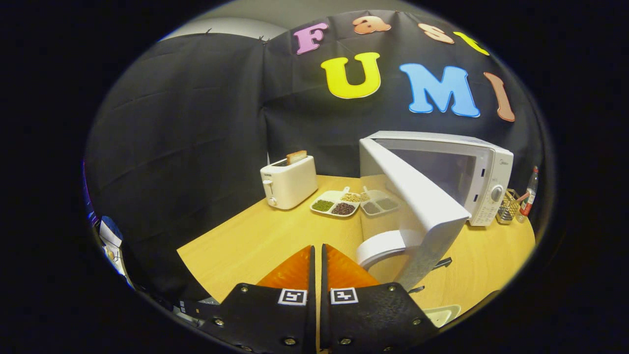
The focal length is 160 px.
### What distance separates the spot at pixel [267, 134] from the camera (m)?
approx. 0.902 m

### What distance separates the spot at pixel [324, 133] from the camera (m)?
approx. 0.772 m

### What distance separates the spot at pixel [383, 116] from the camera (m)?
approx. 0.623 m

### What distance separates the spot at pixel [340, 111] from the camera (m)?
approx. 0.693 m

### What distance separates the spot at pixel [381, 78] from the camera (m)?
approx. 0.538 m

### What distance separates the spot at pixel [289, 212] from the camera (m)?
approx. 0.529 m

